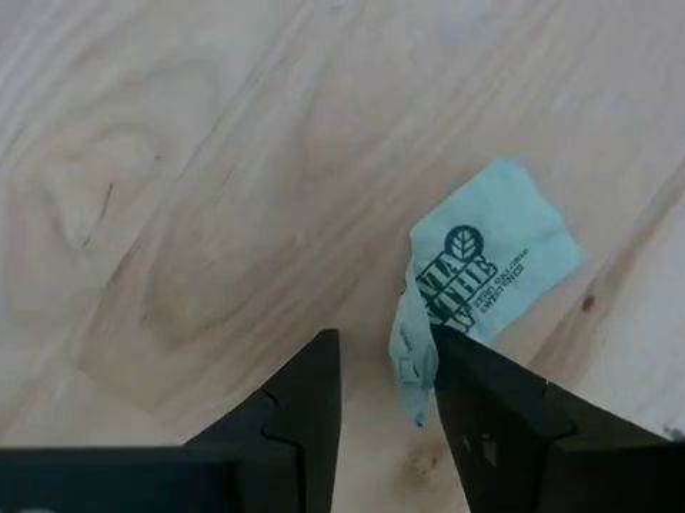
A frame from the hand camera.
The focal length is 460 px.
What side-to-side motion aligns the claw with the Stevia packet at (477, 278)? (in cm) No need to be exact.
2 right

